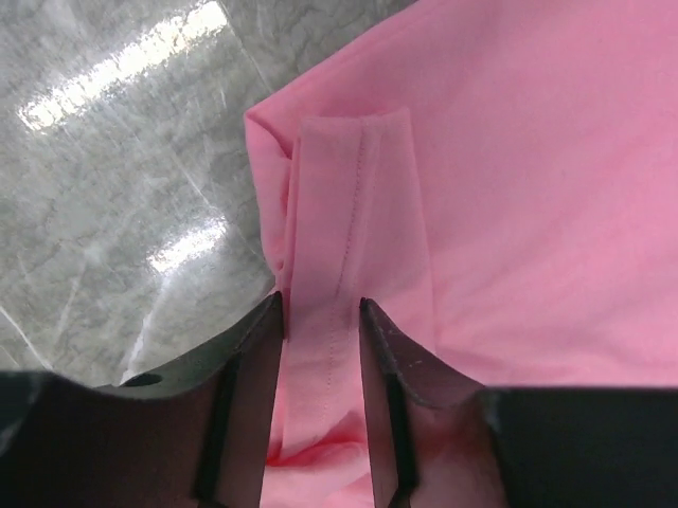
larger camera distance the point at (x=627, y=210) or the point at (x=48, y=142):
point at (x=627, y=210)
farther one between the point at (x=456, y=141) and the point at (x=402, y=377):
point at (x=456, y=141)
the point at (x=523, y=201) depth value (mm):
160
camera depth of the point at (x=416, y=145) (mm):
144
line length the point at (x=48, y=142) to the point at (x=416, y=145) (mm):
119
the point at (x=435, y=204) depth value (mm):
156
